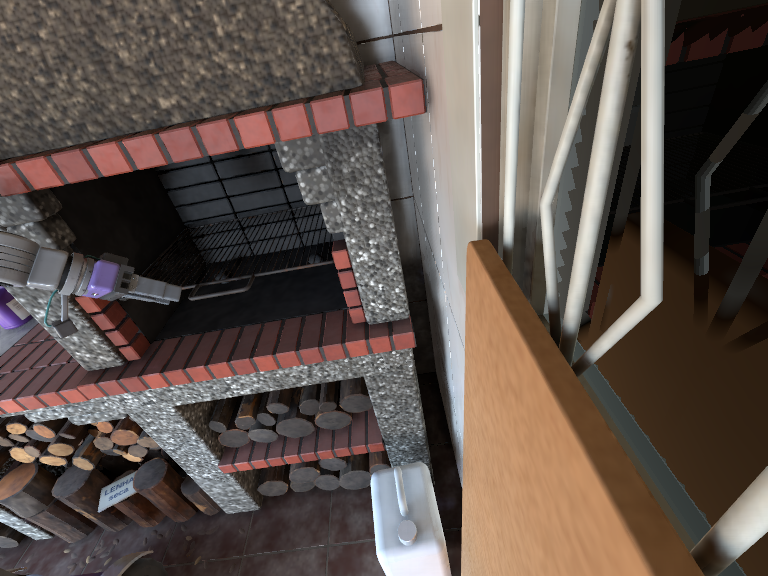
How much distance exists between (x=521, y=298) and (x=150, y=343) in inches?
43.32

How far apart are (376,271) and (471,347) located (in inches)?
17.60

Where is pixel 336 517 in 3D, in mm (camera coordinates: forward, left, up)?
(1397, 189, -915)

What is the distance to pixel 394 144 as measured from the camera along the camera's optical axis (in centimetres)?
121.2

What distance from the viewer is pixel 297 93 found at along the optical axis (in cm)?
60.1

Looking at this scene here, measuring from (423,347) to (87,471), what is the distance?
1.484 meters

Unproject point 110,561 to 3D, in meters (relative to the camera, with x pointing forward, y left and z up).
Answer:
(1.409, 1.100, -1.100)

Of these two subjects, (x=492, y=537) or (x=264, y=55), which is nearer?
(x=492, y=537)

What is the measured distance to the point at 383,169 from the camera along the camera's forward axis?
2.274 ft

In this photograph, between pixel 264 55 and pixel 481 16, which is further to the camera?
pixel 264 55

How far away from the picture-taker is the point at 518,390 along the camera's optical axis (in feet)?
0.842

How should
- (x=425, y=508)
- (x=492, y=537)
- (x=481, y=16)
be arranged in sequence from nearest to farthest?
(x=481, y=16)
(x=492, y=537)
(x=425, y=508)

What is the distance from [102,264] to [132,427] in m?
1.003

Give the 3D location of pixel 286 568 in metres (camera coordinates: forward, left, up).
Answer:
(1.286, 0.358, -1.030)

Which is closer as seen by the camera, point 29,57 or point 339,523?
point 29,57

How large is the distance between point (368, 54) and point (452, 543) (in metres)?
1.664

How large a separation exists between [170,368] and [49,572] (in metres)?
1.318

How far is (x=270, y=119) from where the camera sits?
56.9 cm

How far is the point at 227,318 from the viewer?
41.96 inches

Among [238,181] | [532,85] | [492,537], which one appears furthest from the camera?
[238,181]

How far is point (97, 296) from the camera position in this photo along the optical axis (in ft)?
1.988

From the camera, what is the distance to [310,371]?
98.4 cm

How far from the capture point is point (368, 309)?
2.925 ft
